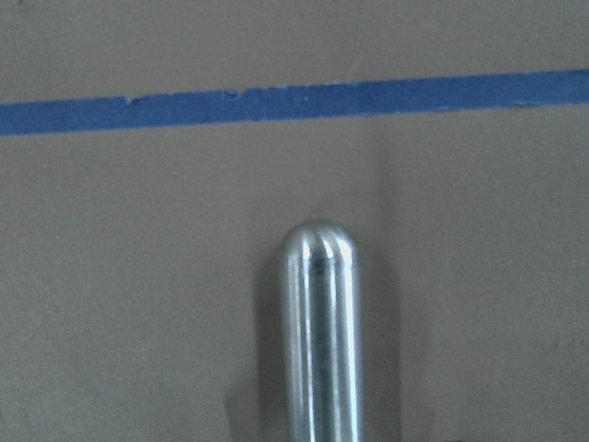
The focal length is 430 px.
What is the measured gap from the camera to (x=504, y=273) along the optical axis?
0.456ft

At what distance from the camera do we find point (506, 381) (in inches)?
5.76

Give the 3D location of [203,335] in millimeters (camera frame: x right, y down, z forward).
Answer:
(-31, 38, 146)

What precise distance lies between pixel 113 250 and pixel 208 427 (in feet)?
0.234

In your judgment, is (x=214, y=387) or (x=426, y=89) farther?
(x=214, y=387)

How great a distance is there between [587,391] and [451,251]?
7.1cm

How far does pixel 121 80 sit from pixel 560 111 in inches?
5.27

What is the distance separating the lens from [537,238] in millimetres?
136

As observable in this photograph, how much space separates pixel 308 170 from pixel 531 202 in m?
0.071

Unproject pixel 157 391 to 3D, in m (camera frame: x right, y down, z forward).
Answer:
(-0.048, 0.059, 0.151)

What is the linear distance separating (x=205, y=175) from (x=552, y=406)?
5.59 inches

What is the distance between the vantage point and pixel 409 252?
139mm

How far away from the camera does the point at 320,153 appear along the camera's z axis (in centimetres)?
13.3

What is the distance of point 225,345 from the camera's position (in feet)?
0.481

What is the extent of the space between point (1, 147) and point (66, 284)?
0.049m

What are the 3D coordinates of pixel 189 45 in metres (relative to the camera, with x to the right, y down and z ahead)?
(-0.032, -0.053, 0.128)

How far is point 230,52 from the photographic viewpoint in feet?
0.421

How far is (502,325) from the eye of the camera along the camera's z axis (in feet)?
0.467

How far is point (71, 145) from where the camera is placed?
0.135 meters

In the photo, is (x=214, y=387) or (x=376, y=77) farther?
(x=214, y=387)
